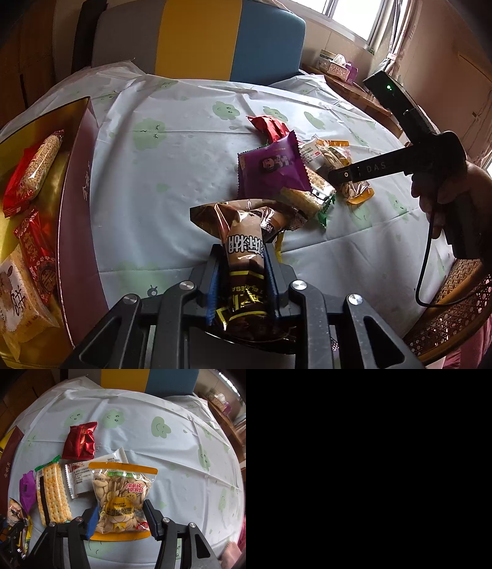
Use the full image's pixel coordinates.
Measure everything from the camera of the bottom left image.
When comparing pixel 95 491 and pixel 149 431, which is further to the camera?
pixel 149 431

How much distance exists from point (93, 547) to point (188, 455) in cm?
22.4

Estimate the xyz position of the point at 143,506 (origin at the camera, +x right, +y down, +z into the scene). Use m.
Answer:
(0.025, 0.036, 0.107)

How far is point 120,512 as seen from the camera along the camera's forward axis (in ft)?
0.321

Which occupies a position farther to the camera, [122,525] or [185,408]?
[185,408]

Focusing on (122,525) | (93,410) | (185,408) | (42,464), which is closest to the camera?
(122,525)

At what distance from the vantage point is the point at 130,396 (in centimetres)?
18.7

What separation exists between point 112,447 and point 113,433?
0.030 metres

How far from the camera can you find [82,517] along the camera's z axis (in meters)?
0.078

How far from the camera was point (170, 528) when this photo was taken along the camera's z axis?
6.2 cm

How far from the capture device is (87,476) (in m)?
0.117

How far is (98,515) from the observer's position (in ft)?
0.316

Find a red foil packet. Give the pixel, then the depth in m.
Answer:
(80, 442), 0.125 m

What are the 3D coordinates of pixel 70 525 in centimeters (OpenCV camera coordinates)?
(-4.4, 4.2, 6.3)

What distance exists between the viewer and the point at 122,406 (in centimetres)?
17.5

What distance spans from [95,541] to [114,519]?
1.88 inches

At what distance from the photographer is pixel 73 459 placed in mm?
123

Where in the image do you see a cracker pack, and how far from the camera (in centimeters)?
[52,491], 10.0 centimeters

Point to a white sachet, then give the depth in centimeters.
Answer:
(80, 476), 11.7 centimeters

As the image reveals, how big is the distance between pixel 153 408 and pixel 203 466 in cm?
17.8

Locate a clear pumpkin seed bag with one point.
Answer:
(123, 500)
